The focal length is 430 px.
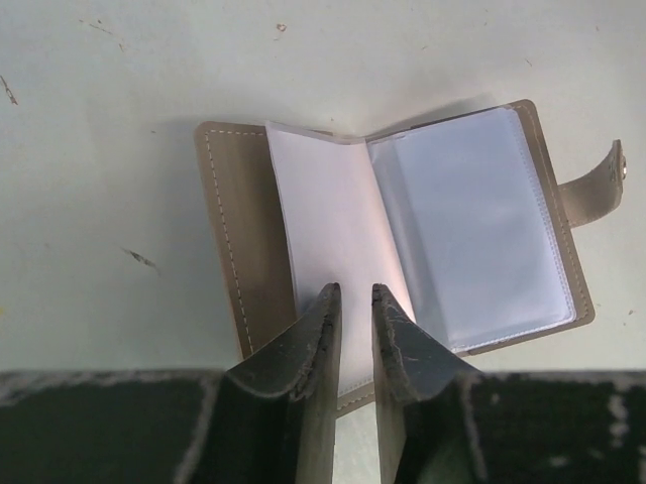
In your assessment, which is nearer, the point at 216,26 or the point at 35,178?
the point at 35,178

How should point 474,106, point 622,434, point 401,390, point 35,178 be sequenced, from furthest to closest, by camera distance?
point 474,106
point 35,178
point 401,390
point 622,434

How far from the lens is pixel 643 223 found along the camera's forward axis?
245mm

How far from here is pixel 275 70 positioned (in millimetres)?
188

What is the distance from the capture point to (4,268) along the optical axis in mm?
144

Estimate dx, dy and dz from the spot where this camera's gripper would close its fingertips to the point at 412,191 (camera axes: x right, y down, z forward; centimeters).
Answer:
(2.8, -4.1, 3.9)

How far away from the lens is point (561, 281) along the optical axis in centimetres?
17.7

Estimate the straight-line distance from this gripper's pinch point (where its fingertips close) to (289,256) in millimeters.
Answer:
27

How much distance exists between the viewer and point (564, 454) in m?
0.028

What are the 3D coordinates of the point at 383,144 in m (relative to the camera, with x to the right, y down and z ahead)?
(0.027, -0.044, 0.193)

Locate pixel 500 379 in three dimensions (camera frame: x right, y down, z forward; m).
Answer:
(0.014, 0.011, 0.032)

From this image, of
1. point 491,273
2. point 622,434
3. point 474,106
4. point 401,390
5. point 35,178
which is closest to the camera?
point 622,434

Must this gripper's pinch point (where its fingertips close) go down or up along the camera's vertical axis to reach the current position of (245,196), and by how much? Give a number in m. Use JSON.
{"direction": "up", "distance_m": 0.034}

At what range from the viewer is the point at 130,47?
0.171 m

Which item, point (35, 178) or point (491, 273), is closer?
point (35, 178)

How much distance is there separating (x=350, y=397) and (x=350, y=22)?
16.9cm

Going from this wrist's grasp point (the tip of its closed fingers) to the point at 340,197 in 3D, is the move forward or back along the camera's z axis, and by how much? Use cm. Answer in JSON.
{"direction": "forward", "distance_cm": 2.4}

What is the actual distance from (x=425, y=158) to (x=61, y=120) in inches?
5.49

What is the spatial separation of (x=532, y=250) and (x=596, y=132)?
0.125 m

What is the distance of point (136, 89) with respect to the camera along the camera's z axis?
0.168 m

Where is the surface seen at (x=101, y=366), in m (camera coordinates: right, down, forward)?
(-0.072, 0.041, 0.147)

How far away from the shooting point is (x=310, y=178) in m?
0.161

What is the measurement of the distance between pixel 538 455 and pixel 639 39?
361 mm

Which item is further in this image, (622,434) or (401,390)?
(401,390)

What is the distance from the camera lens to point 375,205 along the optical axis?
187 mm

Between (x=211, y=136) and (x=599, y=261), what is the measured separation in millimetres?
211

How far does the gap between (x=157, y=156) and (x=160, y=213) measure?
22 millimetres
